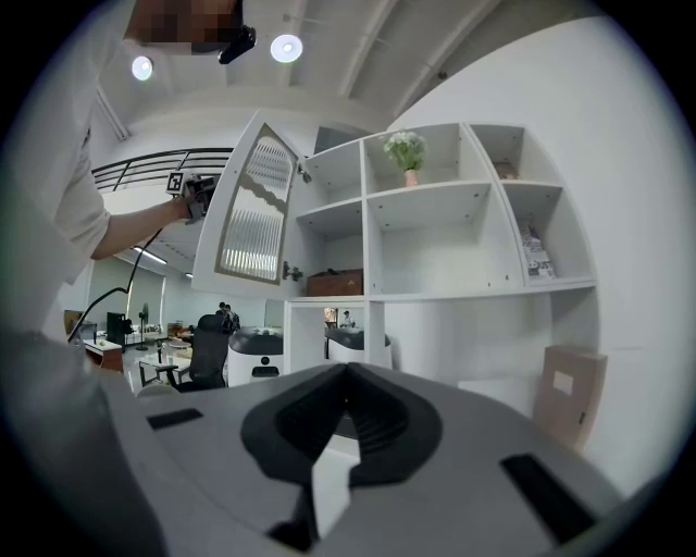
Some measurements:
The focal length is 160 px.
Estimate the distance between the camera and the open door near (256, 207).
(A) 16.7 inches (B) 27.0 inches
A
please estimate depth for the spot at (260, 181)
(A) 17.1 inches (B) 33.9 inches
A
Can you tell how far the spot at (407, 398) is from the camera?
(A) 2.5 inches (B) 0.5 inches (C) 1.1 inches (D) 5.4 inches
A
which is deeper the spot at (305, 346) or the spot at (360, 359)
(A) the spot at (360, 359) (B) the spot at (305, 346)
A
